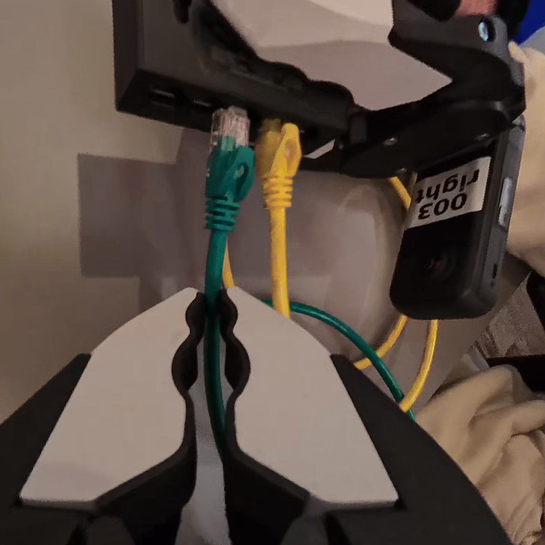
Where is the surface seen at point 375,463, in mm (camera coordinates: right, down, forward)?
(18, 35, 68)

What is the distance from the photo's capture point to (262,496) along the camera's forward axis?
0.064 metres

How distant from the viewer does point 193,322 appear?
0.372 feet

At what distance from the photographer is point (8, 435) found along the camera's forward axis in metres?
0.063

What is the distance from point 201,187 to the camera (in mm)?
232

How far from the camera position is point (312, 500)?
60 mm

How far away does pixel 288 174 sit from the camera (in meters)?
0.147

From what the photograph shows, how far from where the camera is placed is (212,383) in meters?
0.134

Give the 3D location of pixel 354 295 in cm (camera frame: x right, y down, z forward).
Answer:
(5.6, 2.1, 29.1)

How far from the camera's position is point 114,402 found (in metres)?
0.073

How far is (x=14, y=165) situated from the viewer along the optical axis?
175mm

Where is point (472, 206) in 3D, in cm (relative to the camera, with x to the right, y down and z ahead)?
(9.0, -2.7, 20.1)
